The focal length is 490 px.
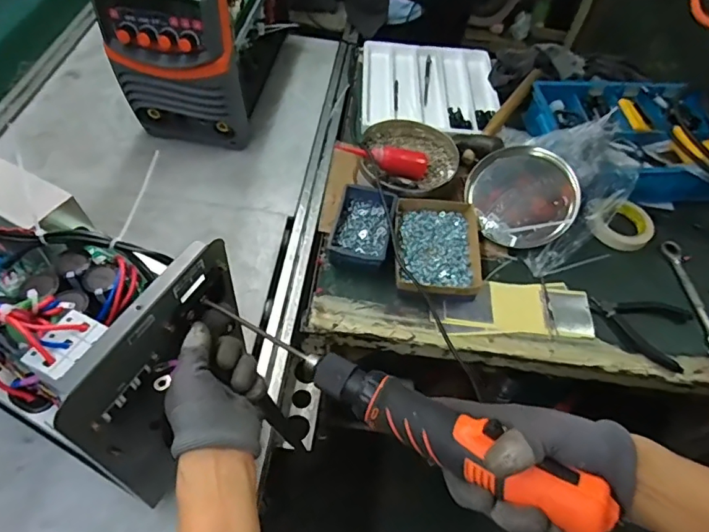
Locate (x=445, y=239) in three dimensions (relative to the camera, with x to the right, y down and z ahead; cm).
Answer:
(15.5, -4.5, 84.1)

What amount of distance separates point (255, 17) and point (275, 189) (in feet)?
1.15

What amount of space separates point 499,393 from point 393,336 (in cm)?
55.8

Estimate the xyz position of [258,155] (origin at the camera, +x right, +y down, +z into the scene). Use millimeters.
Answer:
(-192, -220, 983)

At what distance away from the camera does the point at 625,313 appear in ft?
2.63

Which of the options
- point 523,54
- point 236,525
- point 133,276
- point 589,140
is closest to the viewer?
point 236,525

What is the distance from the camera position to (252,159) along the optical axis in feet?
3.20

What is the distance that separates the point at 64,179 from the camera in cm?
91.6

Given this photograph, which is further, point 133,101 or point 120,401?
point 133,101

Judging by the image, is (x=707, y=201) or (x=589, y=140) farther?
(x=707, y=201)

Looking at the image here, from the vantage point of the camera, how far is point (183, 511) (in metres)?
0.35

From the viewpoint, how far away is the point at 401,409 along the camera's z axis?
367mm

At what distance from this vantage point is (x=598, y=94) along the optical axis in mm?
1065

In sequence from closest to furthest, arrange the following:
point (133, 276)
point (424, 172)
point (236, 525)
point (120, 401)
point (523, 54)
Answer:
point (236, 525) → point (120, 401) → point (133, 276) → point (424, 172) → point (523, 54)

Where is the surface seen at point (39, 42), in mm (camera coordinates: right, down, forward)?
(-728, -516, 1138)

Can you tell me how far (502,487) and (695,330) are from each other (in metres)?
0.65

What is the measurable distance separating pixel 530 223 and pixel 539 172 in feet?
0.32

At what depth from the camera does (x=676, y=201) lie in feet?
3.19

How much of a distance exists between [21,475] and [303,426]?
0.36m

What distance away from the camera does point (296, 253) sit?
854 millimetres

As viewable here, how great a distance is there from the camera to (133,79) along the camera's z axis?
844mm

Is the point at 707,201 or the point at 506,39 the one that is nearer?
the point at 707,201

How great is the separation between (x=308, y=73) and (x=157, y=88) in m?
0.40
